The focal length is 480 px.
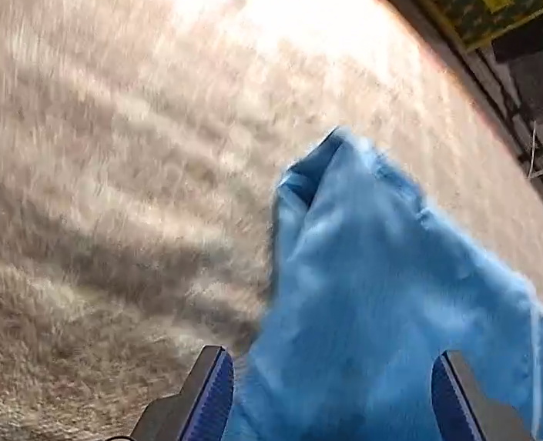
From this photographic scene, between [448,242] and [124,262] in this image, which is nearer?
[124,262]

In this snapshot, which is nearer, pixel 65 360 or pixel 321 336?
pixel 65 360

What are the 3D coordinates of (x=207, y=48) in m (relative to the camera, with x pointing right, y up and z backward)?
(-0.033, 0.084, -0.221)

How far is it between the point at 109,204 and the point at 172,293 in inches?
1.49

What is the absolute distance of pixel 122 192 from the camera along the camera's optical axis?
16.2cm

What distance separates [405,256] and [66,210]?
132mm

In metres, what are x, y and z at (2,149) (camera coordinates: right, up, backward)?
(-0.089, 0.024, -0.136)

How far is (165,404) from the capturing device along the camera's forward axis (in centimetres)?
9.7

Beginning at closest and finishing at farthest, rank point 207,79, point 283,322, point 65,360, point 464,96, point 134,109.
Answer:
point 65,360 < point 283,322 < point 134,109 < point 207,79 < point 464,96

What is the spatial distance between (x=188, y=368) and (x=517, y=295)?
7.24 inches

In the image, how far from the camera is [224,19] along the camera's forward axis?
23.8 centimetres

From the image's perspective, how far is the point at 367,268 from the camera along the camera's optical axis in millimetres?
173

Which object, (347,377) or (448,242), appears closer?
(347,377)

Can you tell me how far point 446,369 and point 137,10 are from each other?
0.20 meters

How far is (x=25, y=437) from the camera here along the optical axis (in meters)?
0.11

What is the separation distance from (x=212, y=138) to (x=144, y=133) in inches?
1.32

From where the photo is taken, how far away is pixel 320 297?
6.18 inches

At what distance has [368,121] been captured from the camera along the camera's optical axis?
0.981ft

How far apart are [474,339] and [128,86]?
19.4cm

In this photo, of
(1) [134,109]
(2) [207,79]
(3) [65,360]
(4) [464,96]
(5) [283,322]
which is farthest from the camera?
(4) [464,96]

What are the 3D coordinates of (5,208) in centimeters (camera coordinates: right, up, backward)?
(-8.3, 0.4, -13.1)

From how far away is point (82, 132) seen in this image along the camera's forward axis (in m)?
0.16

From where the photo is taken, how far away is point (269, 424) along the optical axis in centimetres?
13.7
